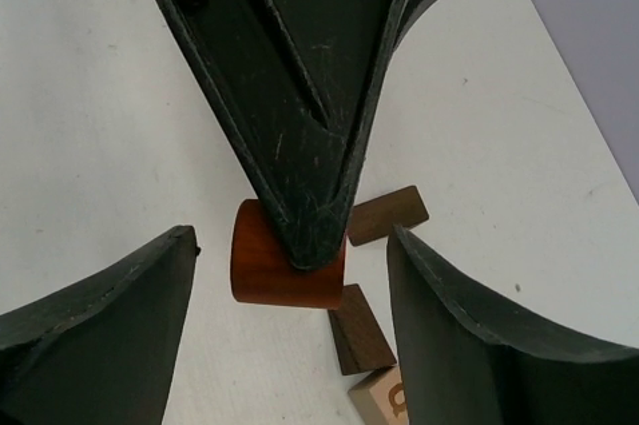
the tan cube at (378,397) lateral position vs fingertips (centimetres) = right: 4.8
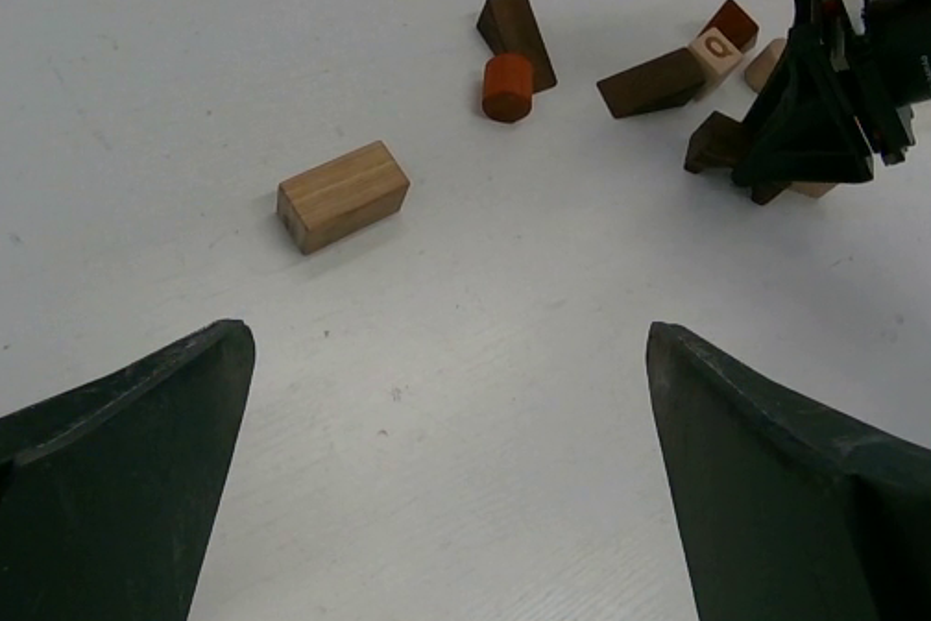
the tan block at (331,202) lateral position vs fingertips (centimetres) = left: 6.4
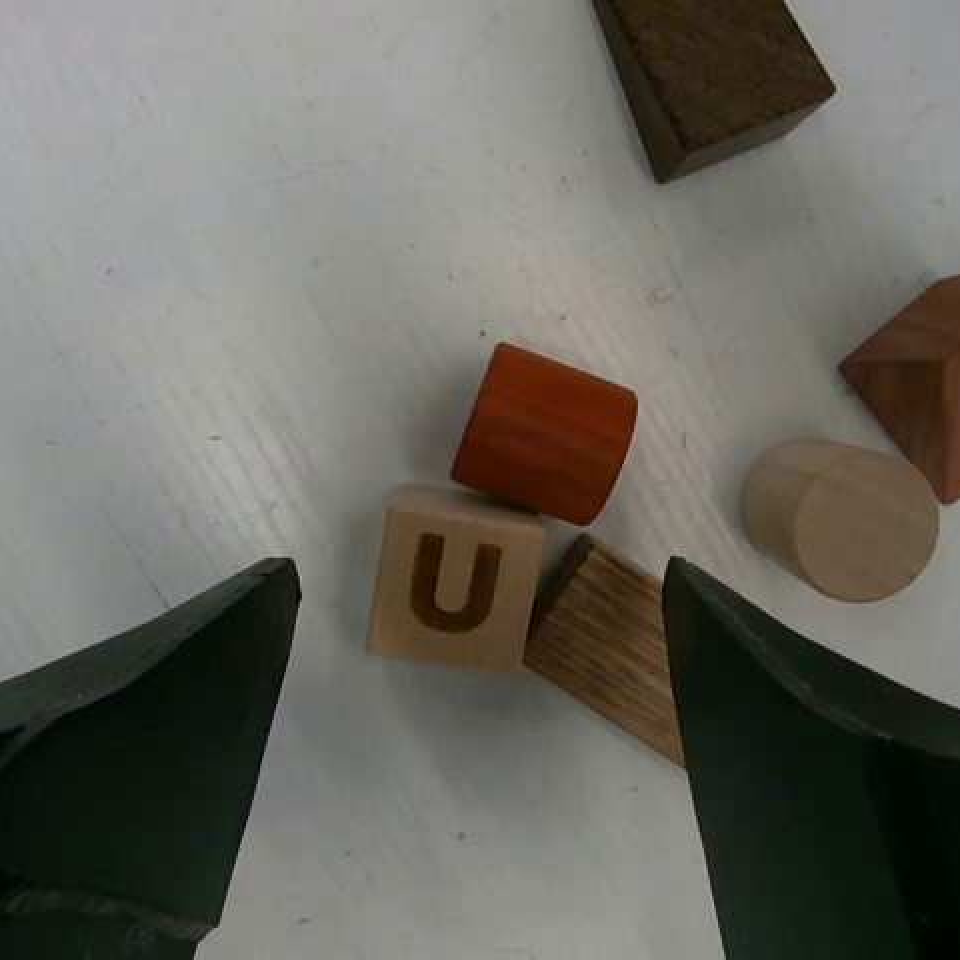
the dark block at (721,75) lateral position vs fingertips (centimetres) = right: 4.5
